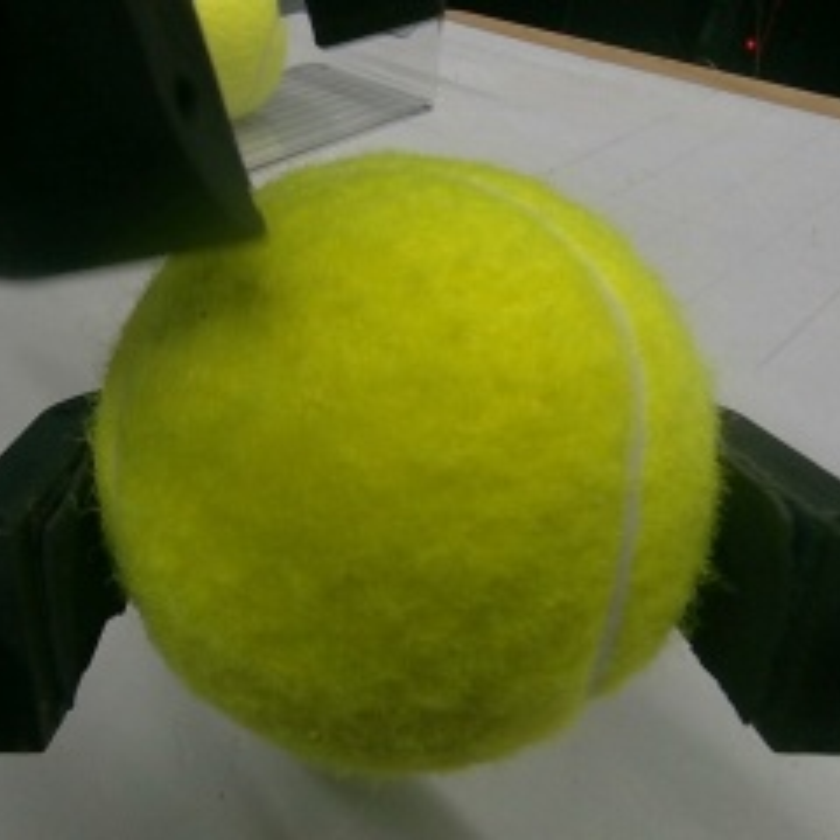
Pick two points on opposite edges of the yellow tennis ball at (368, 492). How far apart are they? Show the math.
Physical size ≈ 5.0 cm
Edges: (163, 653), (652, 272)
Size in pixels = √((652 − 163)² + (653 − 272)²) = 620 px
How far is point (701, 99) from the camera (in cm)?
37.9
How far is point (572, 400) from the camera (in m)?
0.051
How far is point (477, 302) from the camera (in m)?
0.051
